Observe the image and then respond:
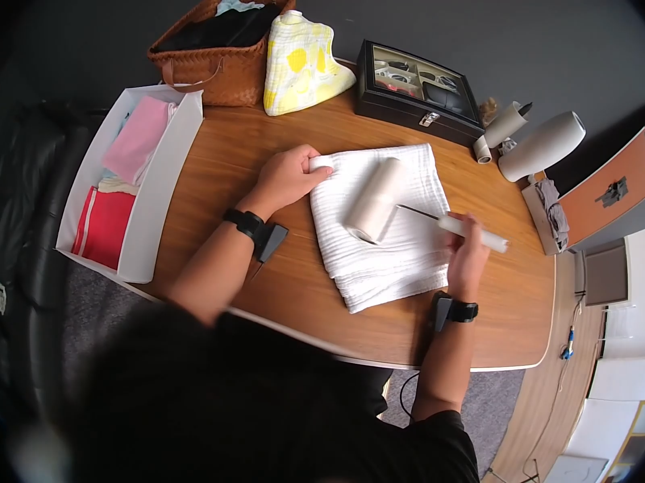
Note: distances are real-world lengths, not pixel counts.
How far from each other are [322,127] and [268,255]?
29.6cm

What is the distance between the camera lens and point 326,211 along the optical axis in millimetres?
423

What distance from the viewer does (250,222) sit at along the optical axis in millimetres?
370

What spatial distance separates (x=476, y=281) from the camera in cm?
34.3

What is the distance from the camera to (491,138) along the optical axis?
0.52 m

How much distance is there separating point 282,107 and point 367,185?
0.25m

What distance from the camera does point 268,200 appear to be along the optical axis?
385 millimetres

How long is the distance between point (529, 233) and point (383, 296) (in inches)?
20.02

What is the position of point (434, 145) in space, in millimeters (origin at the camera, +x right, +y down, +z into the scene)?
(275, -236, 533)

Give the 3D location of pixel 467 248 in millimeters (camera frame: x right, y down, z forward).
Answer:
(225, 12, 339)

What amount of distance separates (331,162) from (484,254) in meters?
0.31

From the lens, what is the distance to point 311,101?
489mm

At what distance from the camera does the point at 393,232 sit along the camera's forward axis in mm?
419

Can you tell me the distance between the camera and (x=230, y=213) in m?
0.38

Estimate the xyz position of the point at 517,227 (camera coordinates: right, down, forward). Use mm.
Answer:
(536, -35, 527)

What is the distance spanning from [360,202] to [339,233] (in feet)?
0.22

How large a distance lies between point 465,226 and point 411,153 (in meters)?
0.20

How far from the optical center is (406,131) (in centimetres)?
52.9
